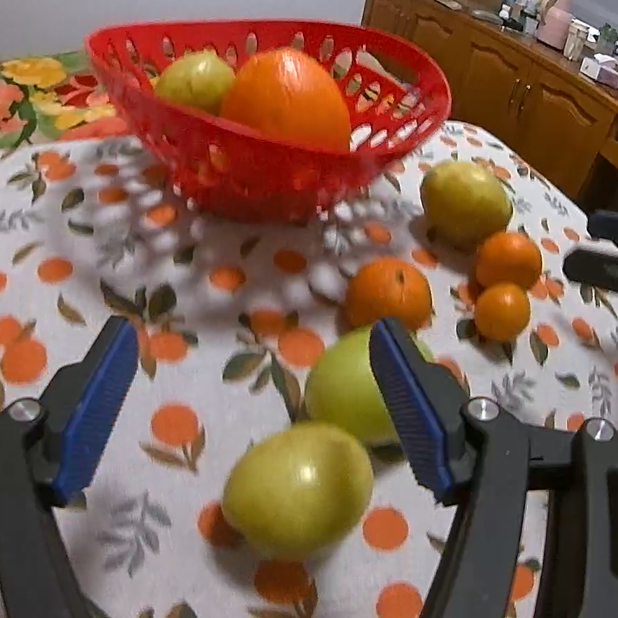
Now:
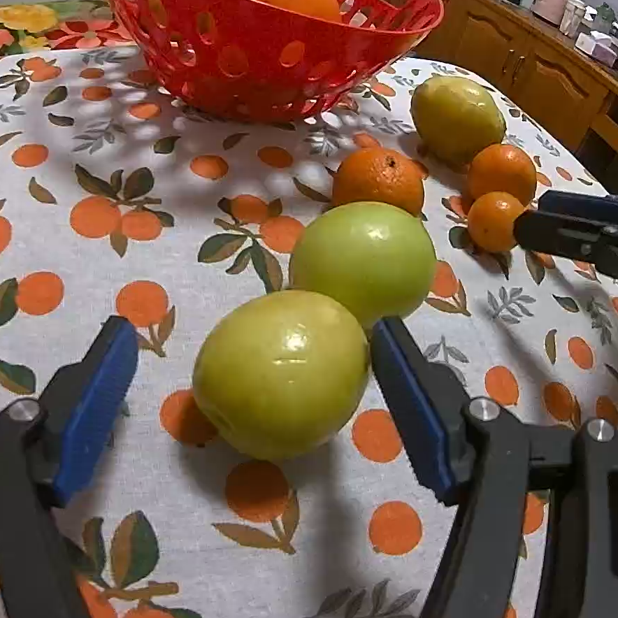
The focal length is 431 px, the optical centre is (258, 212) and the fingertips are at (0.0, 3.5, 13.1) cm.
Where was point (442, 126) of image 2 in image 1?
[450, 216]
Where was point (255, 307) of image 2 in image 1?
[275, 446]
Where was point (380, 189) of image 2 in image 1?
[390, 305]
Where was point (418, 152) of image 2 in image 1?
[427, 236]
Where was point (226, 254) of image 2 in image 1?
[248, 371]
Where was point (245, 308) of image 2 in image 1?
[266, 446]
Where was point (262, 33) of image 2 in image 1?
[274, 163]
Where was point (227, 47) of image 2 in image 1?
[240, 172]
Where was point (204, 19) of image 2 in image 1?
[217, 152]
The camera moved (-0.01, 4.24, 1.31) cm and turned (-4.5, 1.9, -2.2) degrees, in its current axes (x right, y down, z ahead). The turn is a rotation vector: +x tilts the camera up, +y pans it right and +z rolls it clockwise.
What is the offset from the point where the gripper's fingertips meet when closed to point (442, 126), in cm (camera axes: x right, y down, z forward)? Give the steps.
In image 1: (450, 216)
Lens distortion: too large to triangulate
Depth ≈ 26.2 cm
Right of the camera ≈ 12.1 cm
Down from the camera ≈ -5.6 cm
From the fingertips = (right, down, depth) - fingertips = (12.1, -5.6, 26.2) - (0.0, 3.5, 13.1) = (12.1, -9.1, 13.1) cm
Would closing now pinch that exact spot? no
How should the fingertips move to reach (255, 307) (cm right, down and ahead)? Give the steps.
In image 1: (275, 446)
Lens distortion: too large to triangulate
Depth ≈ 12.0 cm
Right of the camera = (x - centre x) × depth / focal length = (255 - 258) × 12.0 / 431 = -0.1 cm
Down from the camera = (y - centre y) × depth / focal length = (307 - 212) × 12.0 / 431 = 2.6 cm
From the fingertips = (right, down, depth) - fingertips = (-0.1, 2.6, 12.0) - (0.0, 3.5, 13.1) = (-0.1, -0.9, -1.1) cm
Would closing now pinch that exact spot? maybe
